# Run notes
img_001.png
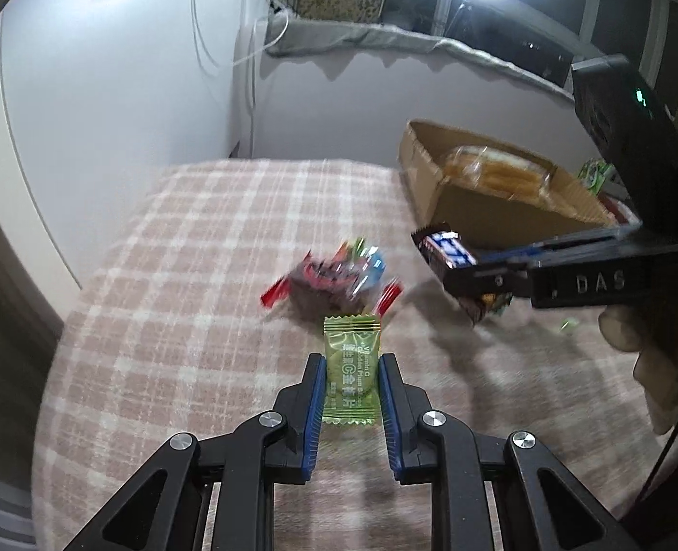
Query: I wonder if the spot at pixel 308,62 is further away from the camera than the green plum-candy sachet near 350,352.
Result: Yep.
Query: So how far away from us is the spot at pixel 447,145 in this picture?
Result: 13.3 in.
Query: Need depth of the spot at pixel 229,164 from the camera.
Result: 12.5 in.
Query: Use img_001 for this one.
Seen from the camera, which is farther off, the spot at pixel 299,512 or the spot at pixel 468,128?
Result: The spot at pixel 468,128.
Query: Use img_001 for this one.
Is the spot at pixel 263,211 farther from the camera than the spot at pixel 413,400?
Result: Yep.
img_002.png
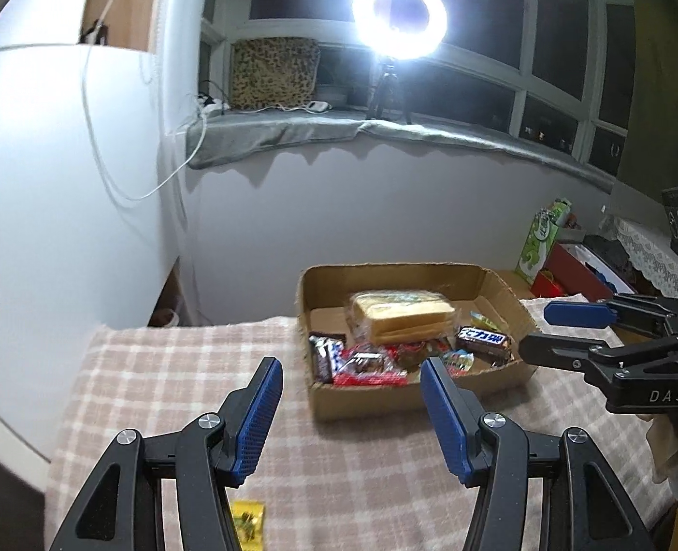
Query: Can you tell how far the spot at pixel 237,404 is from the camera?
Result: 3.3 in.
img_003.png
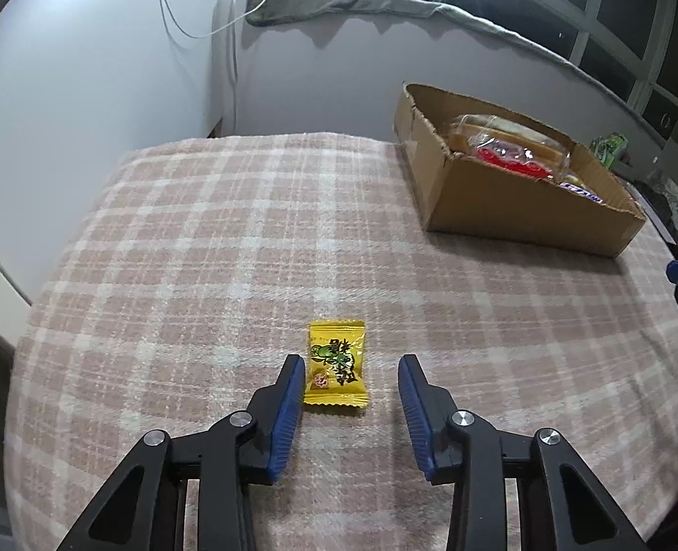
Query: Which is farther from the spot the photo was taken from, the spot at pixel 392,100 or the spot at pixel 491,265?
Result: The spot at pixel 392,100.
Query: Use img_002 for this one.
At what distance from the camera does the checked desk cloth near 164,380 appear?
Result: 10.4 in.
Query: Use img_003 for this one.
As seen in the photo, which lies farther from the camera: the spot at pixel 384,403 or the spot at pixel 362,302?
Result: The spot at pixel 362,302.
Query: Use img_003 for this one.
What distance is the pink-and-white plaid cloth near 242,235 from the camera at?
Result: 7.3 in.
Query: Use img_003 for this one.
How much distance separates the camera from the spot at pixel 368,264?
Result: 7.0 in.
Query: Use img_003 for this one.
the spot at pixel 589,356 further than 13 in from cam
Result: Nope.
